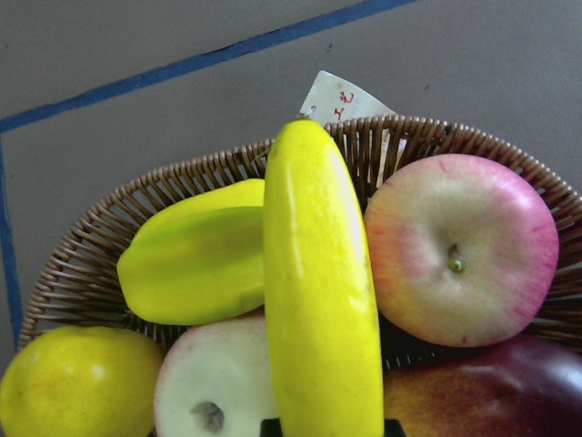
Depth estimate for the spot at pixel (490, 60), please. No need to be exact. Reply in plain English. Looking through the camera, the spot at pixel (490, 60) is about 25 cm away.
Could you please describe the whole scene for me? A brown wicker basket sits on a grey surface marked with blue lines, and a white tag with red writing sticks out behind its rim. A yellow banana is prominent in the middle, with a pink and cream apple to its right and a ridged yellow-green fruit to its left. A round yellow fruit, a pale fruit and a dark red fruit are partly visible along the bottom.
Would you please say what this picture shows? The picture shows a brown woven basket of fruit, with a long yellow banana in front, seen from above on a grey surface.
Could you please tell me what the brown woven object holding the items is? A wicker basket
